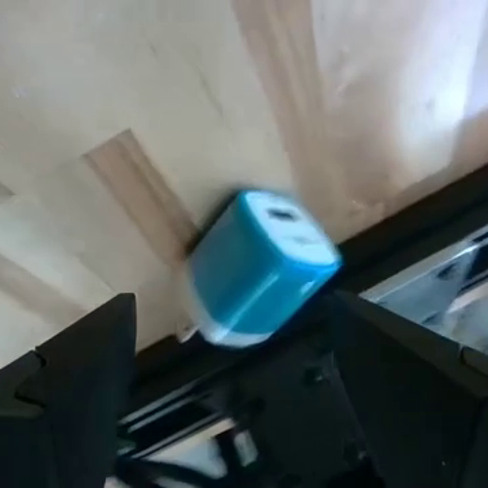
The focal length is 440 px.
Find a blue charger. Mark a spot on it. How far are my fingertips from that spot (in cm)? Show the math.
Where the fingertips would meet: at (244, 319), depth ≈ 10.9 cm
Blue charger: at (265, 258), depth ≈ 11.3 cm
Ahead = object depth - fingertip depth = 11.3 - 10.9 = 0.4 cm
Right of the fingertips ≈ 0.6 cm
Down from the fingertips ≈ -1.5 cm
Total distance = sqrt(ahead^2 + right^2 + down^2) = sqrt(0.4^2 + 0.6^2 + (-1.5)^2) = 1.7 cm
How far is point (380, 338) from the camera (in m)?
0.080
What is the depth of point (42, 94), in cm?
8.5
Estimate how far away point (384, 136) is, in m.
0.132
